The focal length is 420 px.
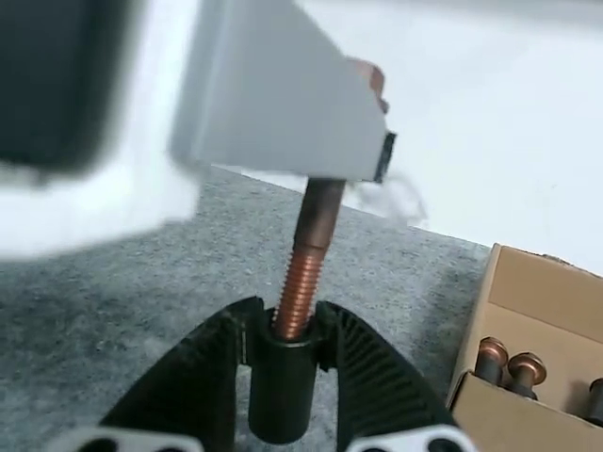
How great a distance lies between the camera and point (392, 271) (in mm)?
367

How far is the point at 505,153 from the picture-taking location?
0.400 m

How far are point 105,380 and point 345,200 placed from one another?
1.041ft

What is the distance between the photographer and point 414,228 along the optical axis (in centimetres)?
45.7

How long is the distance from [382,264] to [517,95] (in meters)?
0.193

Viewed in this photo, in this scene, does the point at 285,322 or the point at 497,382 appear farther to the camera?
the point at 497,382

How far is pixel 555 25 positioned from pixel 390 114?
0.509ft

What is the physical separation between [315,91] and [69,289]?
274 millimetres

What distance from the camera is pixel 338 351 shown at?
104 mm

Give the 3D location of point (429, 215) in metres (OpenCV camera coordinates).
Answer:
(0.122, -0.012, 0.447)

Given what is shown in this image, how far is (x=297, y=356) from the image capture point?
0.112 m

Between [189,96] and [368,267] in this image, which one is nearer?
[189,96]

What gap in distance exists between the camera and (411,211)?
17.86 inches

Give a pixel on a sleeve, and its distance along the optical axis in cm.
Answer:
(280,377), 11.4 cm

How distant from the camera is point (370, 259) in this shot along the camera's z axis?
15.02 inches

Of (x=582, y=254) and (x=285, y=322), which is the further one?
(x=582, y=254)

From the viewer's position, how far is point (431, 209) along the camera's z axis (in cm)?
44.4

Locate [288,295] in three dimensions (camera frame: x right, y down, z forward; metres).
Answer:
(-0.007, 0.018, 0.111)
